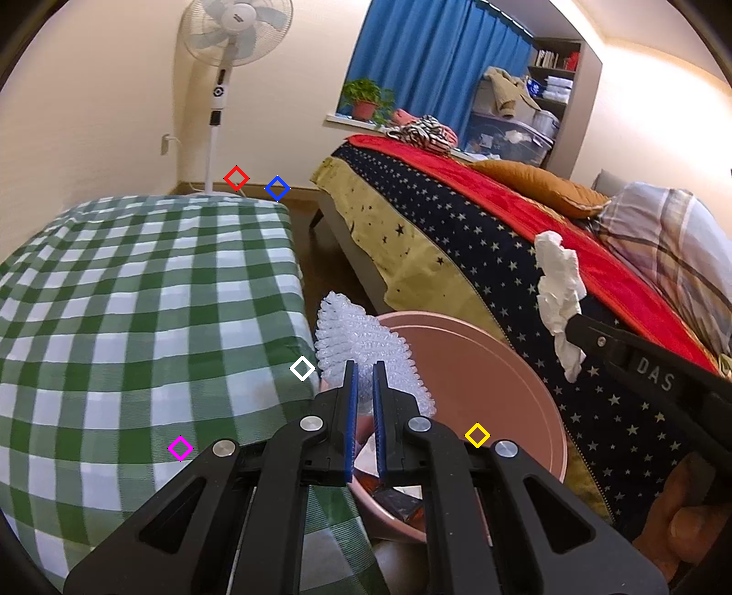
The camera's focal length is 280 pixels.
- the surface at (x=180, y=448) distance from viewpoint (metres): 0.124
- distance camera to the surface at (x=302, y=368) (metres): 0.197
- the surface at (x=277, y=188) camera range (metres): 1.377
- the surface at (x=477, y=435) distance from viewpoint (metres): 0.322
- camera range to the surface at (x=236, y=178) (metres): 1.253
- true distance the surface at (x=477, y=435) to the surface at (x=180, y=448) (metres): 0.338
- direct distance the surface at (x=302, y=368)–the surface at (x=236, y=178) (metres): 1.400
